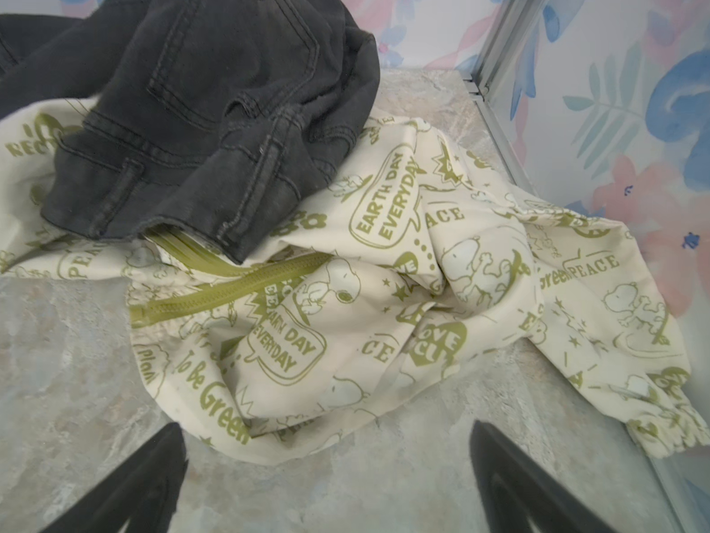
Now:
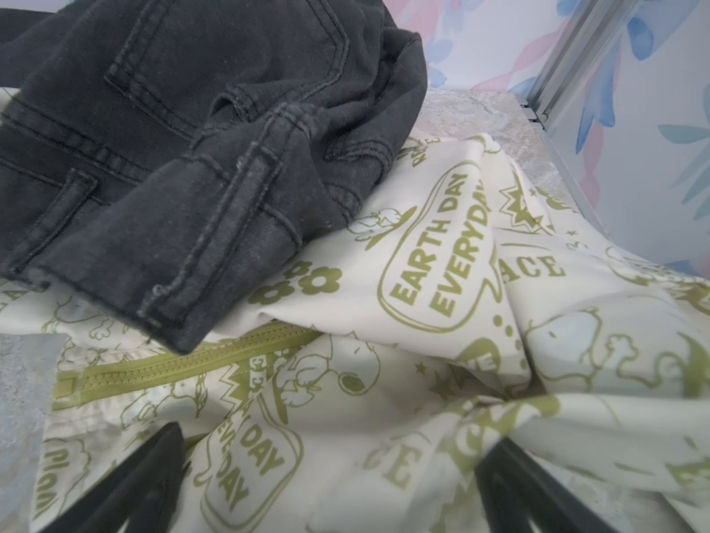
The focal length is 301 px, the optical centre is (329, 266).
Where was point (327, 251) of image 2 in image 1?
[316, 203]
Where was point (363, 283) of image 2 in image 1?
[340, 222]
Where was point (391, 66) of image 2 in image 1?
[353, 59]
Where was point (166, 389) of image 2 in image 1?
[207, 313]
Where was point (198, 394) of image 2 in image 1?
[230, 315]
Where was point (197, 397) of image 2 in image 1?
[229, 317]
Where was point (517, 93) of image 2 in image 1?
[462, 70]
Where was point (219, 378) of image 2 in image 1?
[244, 303]
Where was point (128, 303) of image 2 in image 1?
[212, 232]
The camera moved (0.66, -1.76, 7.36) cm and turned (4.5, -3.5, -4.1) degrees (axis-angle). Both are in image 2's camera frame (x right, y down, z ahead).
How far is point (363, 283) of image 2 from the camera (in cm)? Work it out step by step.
Same point in image 1: (340, 222)
Lens distortion: small
Without the rotation = (340, 222) rotated by (-4.5, 3.5, 4.1) degrees = (361, 247)
Parallax in y = 247 - 283 = -36 px
Pixels from centre = 247 - 266 = -19 px
Depth = (focal length * move down - pixels from centre * move ahead) / parallax = (301 * (-1.76) - (-19) * 7.36) / (-36) = (-529.76 - (-139.84)) / (-36) = -389.92 / (-36) = 10.8 cm
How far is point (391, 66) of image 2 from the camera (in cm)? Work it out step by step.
Same point in image 1: (353, 59)
Lens distortion: small, but non-square pixels can throw off triangulation
Depth: about 21.2 cm
